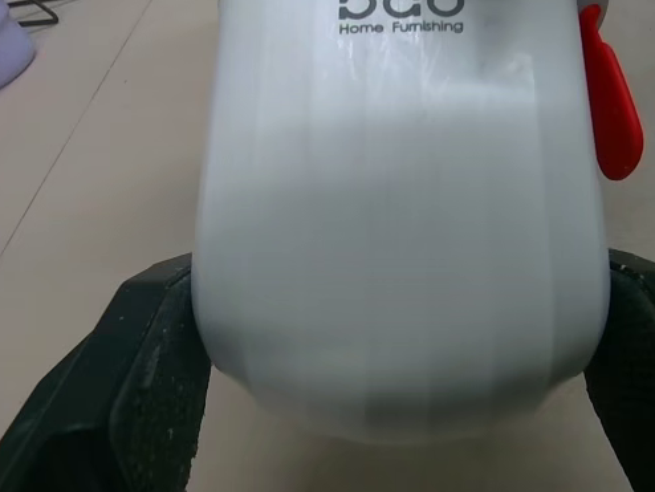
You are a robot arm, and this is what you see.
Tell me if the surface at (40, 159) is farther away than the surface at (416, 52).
Yep.
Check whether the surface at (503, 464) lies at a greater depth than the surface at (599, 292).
Yep.
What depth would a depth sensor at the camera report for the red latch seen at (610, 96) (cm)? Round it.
The z-distance from the camera to the red latch seen at (610, 96) is 8 centimetres.
